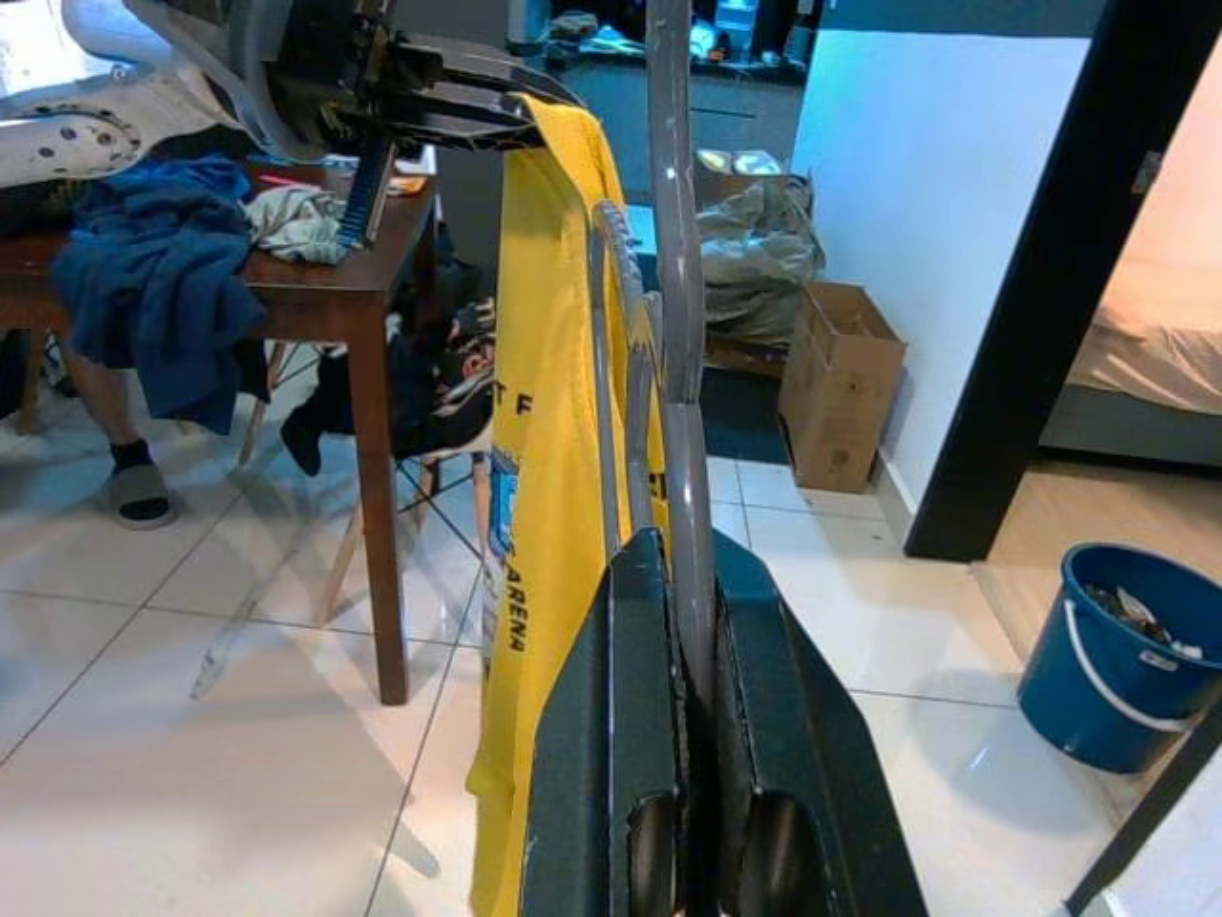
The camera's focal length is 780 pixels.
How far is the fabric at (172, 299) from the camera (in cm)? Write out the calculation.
Physical size ≈ 18.4 cm
Edges: (70, 312), (248, 290)
Size in pixels = sqrt((248 - 70)^2 + (312 - 290)^2) = 179 px
Depth = focal length * physical size / size in pixels = 780 * 18.4 / 179 = 80.2 cm
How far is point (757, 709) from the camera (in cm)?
7.0
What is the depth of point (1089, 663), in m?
1.16
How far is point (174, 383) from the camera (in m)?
0.86
